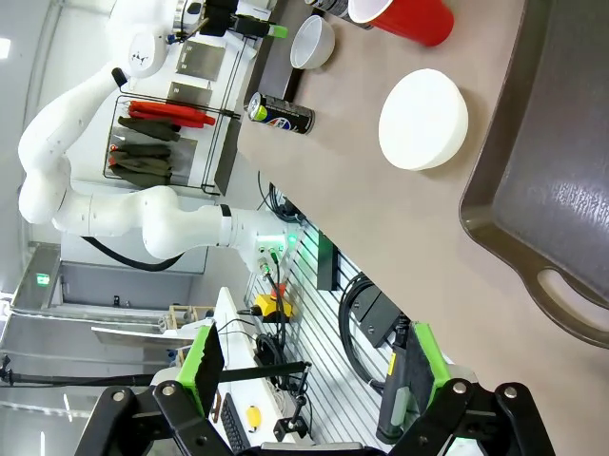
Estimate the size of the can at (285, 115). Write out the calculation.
Actual size ≈ 12.4 cm
Edges: (248, 104), (312, 124)
Size in pixels = √((312 − 248)² + (124 − 104)²) = 67 px
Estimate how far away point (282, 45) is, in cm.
73.1
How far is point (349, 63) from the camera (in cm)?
53.7
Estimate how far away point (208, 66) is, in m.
3.238
